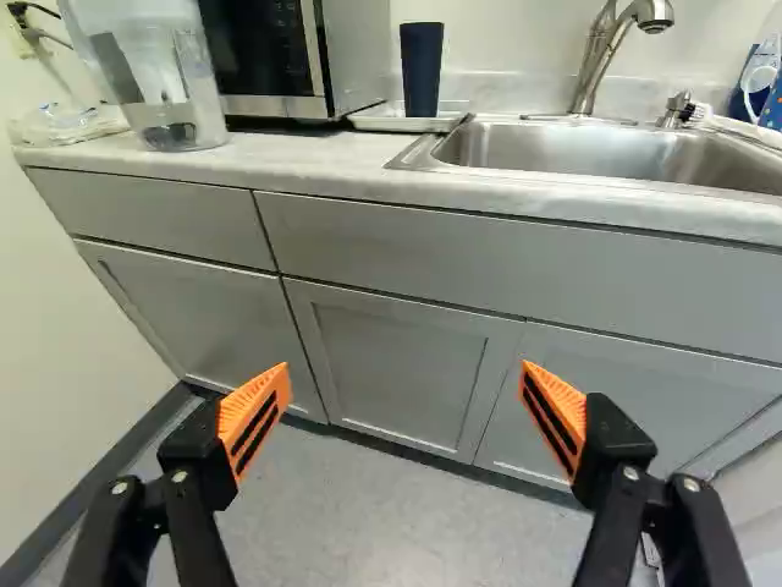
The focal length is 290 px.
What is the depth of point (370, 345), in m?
0.612
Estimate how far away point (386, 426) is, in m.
0.848
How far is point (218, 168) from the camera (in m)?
0.449
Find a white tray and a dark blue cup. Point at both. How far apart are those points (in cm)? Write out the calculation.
White tray: at (369, 122), depth ≈ 59.3 cm
Dark blue cup: at (422, 69), depth ≈ 58.5 cm
Difference across the image ≈ 15.0 cm
Depth difference = 59.3 - 58.5 = 0.8 cm
Total distance = sqrt(difference across the image^2 + depth difference^2) = sqrt(15.0^2 + 0.8^2) = 15.0 cm
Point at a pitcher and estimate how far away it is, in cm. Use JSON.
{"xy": [185, 109], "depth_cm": 46.9}
